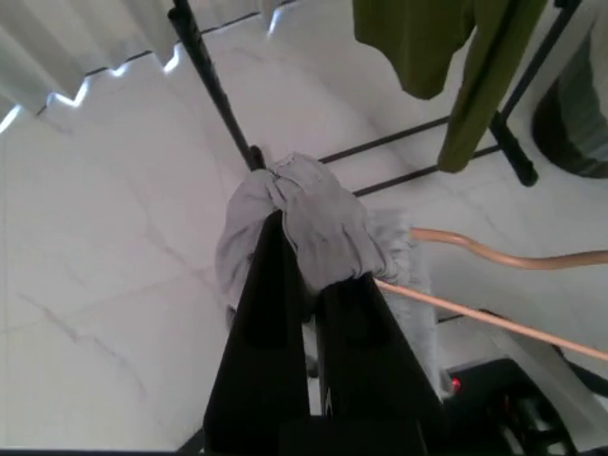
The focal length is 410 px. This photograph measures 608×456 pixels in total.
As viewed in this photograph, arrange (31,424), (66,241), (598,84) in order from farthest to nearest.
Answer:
(66,241)
(31,424)
(598,84)

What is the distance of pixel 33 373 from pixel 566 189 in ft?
5.39

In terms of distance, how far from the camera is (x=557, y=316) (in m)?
1.12

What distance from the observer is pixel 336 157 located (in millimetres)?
1309

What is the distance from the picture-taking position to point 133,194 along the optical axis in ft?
4.38

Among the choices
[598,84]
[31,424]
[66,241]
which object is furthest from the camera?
[66,241]

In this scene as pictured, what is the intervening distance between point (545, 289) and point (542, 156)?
15.29 inches

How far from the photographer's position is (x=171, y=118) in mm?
1421

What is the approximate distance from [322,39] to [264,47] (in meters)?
0.21

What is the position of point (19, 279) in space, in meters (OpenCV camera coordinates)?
(-0.940, 0.170, 1.266)

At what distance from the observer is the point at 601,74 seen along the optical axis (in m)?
0.92

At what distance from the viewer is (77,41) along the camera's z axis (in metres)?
1.36

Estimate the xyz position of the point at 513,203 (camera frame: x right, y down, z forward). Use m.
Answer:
(0.587, -0.069, 1.220)

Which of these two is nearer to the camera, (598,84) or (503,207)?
(598,84)

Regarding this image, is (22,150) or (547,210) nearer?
(547,210)

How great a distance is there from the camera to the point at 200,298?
1.21m

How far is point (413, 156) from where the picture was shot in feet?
4.25

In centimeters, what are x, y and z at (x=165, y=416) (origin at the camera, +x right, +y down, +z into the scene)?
(-38.1, 51.8, 109.1)

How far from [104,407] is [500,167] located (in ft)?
4.38

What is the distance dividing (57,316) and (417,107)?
51.82 inches

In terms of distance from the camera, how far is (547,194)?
122.0 cm

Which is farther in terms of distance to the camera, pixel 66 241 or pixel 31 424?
pixel 66 241

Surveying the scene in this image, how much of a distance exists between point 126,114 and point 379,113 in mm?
893
